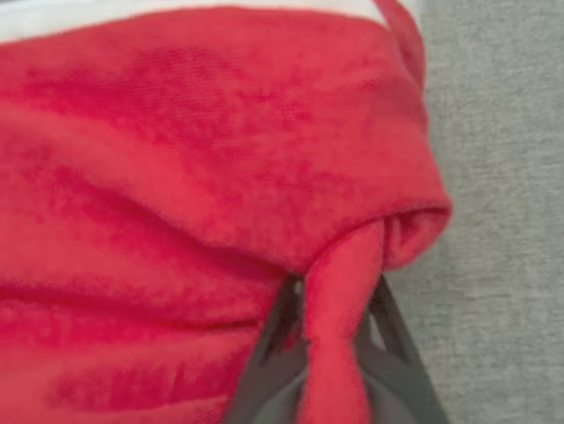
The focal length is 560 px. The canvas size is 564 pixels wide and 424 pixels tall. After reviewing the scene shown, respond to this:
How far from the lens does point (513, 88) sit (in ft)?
0.49

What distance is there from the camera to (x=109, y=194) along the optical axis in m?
0.10

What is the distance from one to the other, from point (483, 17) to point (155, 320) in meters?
0.13

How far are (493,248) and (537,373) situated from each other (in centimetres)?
3.0

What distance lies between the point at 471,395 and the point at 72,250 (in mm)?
82

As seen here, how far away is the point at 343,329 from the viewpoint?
0.263ft

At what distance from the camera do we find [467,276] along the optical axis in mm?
123

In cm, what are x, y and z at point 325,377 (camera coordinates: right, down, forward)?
(0.6, 2.3, 7.5)

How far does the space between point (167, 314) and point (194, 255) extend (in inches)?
0.46

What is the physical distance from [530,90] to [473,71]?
0.02 m

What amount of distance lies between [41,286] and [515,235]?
0.10m

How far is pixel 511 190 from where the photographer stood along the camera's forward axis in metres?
0.13

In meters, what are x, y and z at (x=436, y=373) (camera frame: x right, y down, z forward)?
(0.032, 0.034, 0.113)

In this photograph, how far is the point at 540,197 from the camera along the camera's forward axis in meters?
0.13

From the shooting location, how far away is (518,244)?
0.12m

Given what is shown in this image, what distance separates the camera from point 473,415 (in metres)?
0.11

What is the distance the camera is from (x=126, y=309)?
10.0 centimetres

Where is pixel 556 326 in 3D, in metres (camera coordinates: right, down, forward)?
(0.059, 0.024, 0.114)
